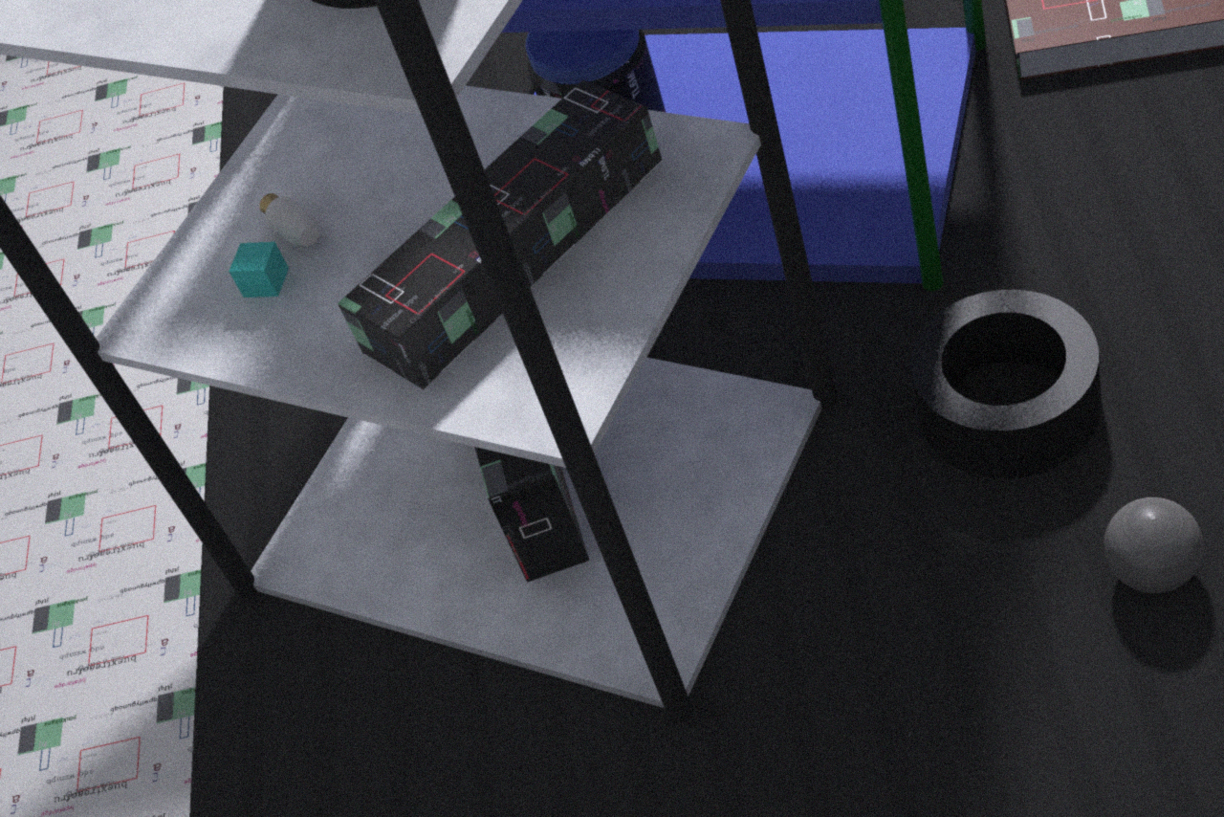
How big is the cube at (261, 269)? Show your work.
Real size: about 3.2 cm
Endpoints: (229, 269), (287, 269)
Size in pixels = 287 - 229 = 58 px
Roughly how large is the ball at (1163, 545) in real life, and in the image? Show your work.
Real size: about 5.3 cm
Endpoints: (1104, 545), (1202, 545)
Size in pixels = 1202 - 1104 = 98 px
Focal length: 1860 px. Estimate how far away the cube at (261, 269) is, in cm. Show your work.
Distance from the camera = focal length * real size / size in pixels = 1860 * 3.2 / 58 = 102.6 cm
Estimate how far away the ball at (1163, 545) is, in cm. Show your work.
Distance from the camera = focal length * real size / size in pixels = 1860 * 5.3 / 98 = 100.6 cm
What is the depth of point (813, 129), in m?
1.36
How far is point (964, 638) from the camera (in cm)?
108.2
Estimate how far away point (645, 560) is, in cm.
116.2
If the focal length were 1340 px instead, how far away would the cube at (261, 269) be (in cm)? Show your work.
Distance from the camera = focal length * real size / size in pixels = 1340 * 3.2 / 58 = 73.9 cm
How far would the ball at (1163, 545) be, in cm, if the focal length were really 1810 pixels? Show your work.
Distance from the camera = focal length * real size / size in pixels = 1810 * 5.3 / 98 = 97.9 cm
